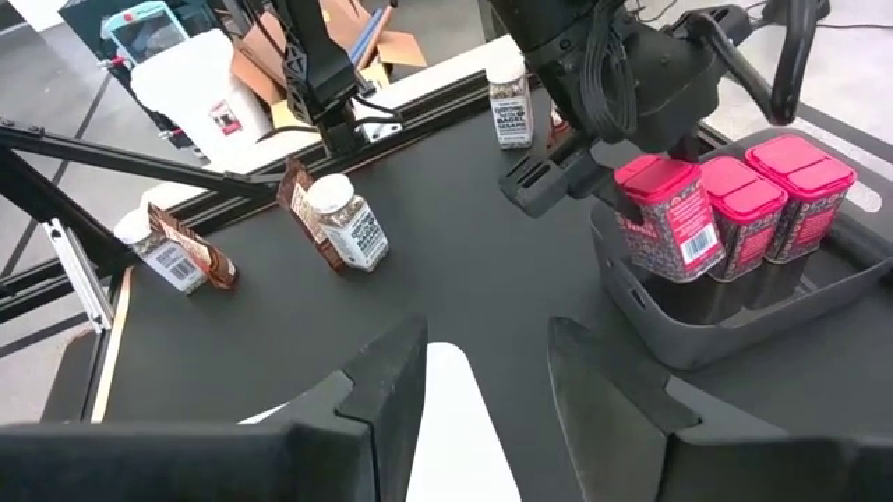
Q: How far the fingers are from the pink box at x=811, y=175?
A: 35.7cm
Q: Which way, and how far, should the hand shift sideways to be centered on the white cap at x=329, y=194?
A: Left 12.8cm
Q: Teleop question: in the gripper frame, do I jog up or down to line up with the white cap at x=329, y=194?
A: Down
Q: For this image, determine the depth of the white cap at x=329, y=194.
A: 44.4cm
